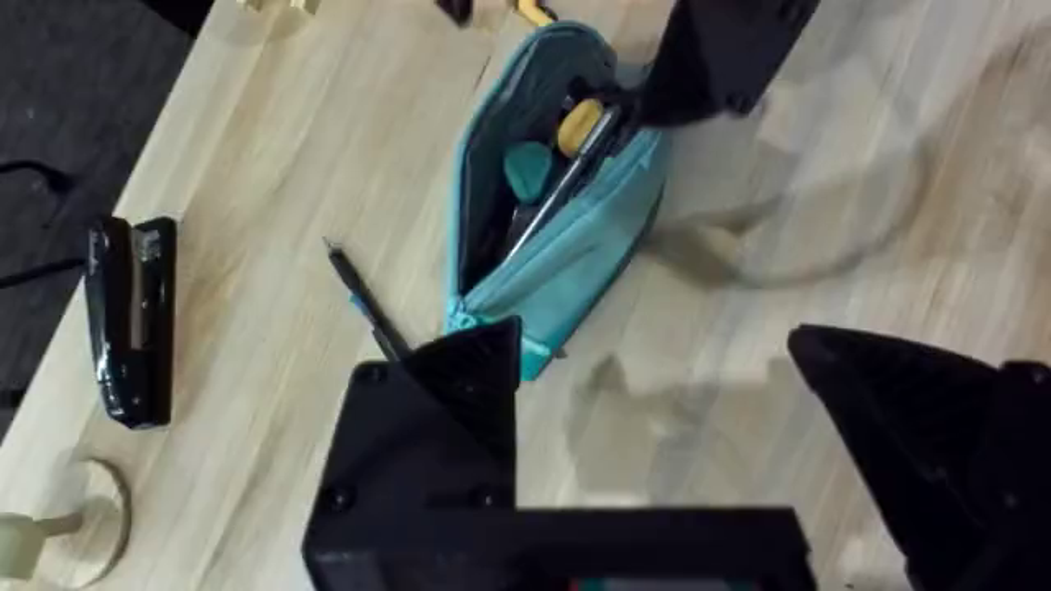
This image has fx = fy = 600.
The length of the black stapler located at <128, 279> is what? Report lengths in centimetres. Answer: ~16.6 cm.
